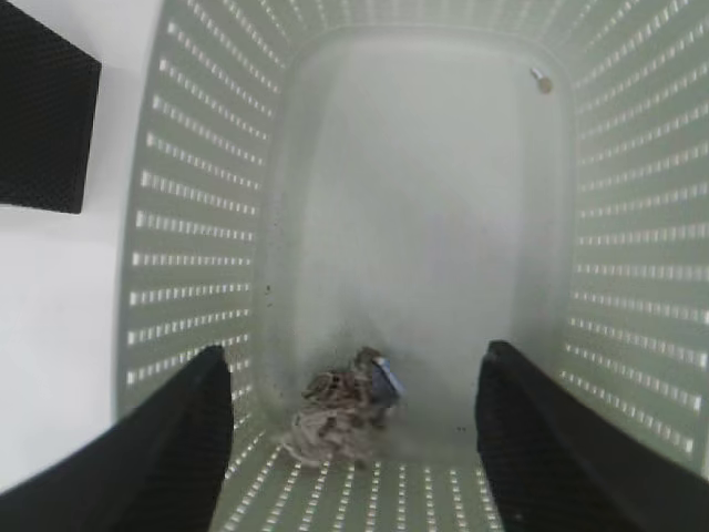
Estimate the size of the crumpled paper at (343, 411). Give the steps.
True span ≈ 5.0 cm
Opposite edges: (319, 465), (372, 349)
Span in the image = sqrt((372 - 319)^2 + (465 - 349)^2) = 128 px
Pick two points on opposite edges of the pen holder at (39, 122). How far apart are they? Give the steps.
True span ≈ 7.1 cm
Opposite edges: (50, 30), (50, 210)
Span in the image = 210 - 30 = 180 px
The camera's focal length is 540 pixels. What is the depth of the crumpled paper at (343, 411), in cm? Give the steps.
Distance = focal length * true span / span in the image = 540 * 5.0 / 128 = 21.1 cm
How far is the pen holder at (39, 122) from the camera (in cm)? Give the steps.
Distance = focal length * true span / span in the image = 540 * 7.1 / 180 = 21.3 cm
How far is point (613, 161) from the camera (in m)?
0.199
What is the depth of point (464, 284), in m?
0.229
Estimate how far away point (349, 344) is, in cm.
23.2
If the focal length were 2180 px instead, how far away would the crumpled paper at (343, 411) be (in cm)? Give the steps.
Distance = focal length * true span / span in the image = 2180 * 5.0 / 128 = 85.2 cm
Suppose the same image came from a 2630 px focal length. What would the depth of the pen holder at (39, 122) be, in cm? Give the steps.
Distance = focal length * true span / span in the image = 2630 * 7.1 / 180 = 103.7 cm
